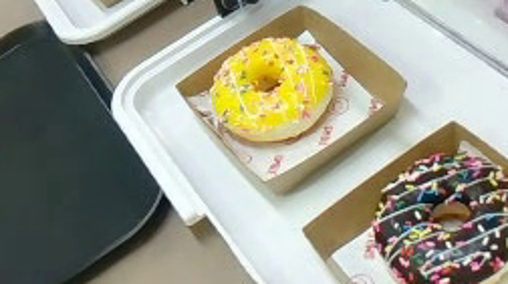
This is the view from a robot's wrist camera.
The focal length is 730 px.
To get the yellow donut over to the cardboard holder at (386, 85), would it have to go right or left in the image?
right
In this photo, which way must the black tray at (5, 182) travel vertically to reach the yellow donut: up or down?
up
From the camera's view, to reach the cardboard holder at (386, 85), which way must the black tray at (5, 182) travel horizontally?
right
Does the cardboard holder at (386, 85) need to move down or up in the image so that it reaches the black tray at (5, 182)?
down
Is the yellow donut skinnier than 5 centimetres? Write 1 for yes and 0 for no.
0
